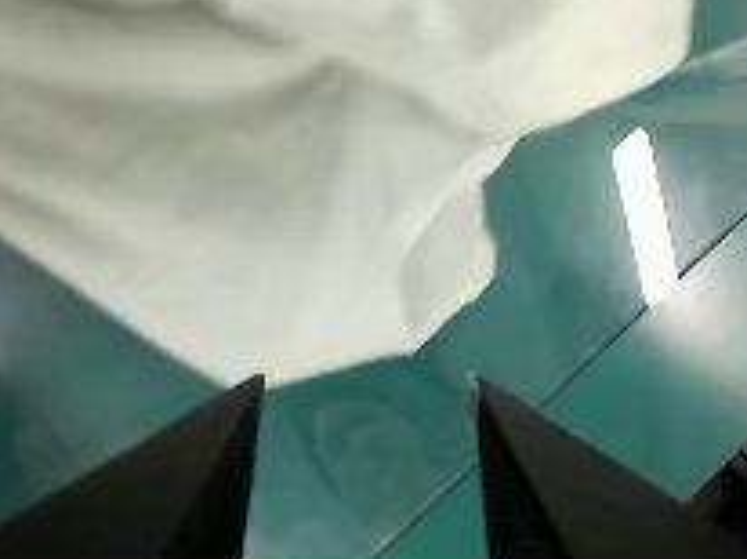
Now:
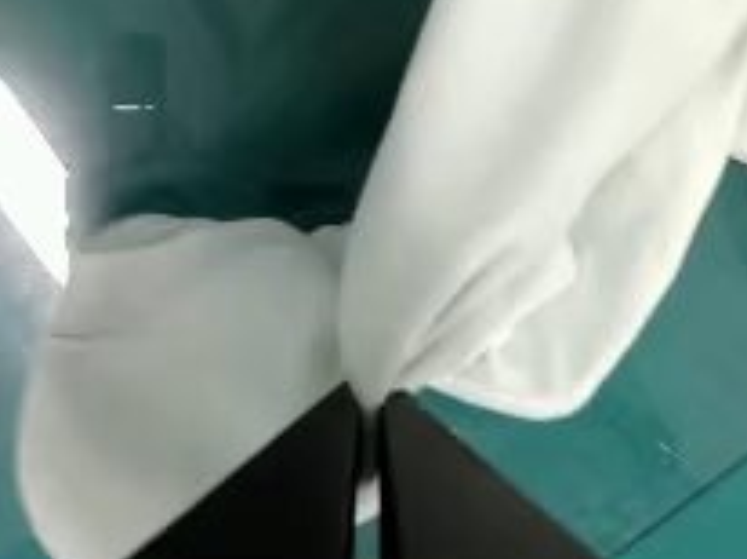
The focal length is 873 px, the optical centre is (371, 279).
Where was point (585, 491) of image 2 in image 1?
[380, 485]
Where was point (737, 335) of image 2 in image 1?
[525, 312]
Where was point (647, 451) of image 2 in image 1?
[439, 436]
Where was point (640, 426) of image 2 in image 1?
[432, 413]
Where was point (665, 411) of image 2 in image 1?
[457, 396]
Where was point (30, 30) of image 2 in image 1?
out of view
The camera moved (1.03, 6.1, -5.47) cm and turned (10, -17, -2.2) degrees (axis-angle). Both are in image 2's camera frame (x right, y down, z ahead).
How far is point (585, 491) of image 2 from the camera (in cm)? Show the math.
Same point in image 1: (380, 485)
Lens distortion: small
Corrected for the turn = (380, 485) rotated by (-10, 17, 2.2) degrees = (645, 676)
Parallax in y = 676 − 491 = 185 px
Pixels from centre = 676 − 279 = 397 px
Depth = (focal length × move down − pixels from centre × move ahead) ÷ parallax = (873 × 6.1 − 397 × (-5.47)) ÷ 185 = (5325.3 − (-2171.59)) ÷ 185 = 7496.89 ÷ 185 = 40.5 cm
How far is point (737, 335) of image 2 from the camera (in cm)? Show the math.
Same point in image 1: (525, 312)
Lens distortion: small
Corrected for the turn = (525, 312) rotated by (-10, 17, 2.2) degrees = (819, 493)
Parallax in y = 493 − 335 = 158 px
Pixels from centre = 493 − 279 = 214 px
Depth = (focal length × move down − pixels from centre × move ahead) ÷ parallax = (873 × 6.1 − 214 × (-5.47)) ÷ 158 = (5325.3 − (-1170.58)) ÷ 158 = 6495.88 ÷ 158 = 41.1 cm
